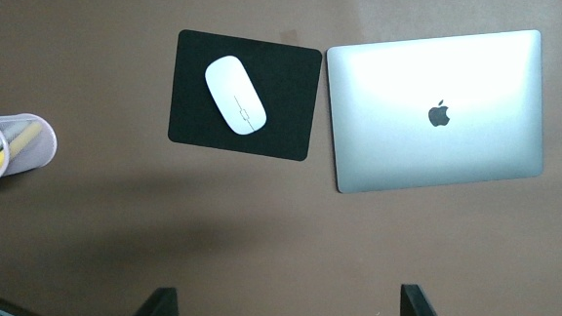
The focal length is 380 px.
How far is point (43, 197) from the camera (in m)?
0.565
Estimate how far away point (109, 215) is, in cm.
56.8
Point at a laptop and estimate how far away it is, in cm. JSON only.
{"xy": [430, 112], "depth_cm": 54.2}
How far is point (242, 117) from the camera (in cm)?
52.9
